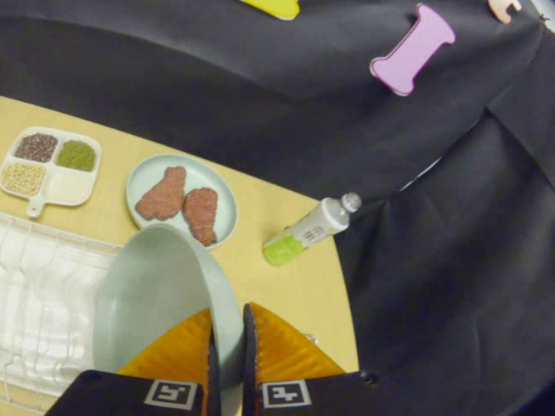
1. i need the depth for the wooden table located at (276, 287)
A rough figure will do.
0.49 m
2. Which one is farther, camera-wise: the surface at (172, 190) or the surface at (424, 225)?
the surface at (424, 225)
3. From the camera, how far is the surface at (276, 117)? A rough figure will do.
0.62 m
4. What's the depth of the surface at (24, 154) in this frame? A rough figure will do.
0.30 m
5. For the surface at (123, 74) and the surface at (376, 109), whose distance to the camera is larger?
the surface at (376, 109)
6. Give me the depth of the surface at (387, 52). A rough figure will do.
0.50 m
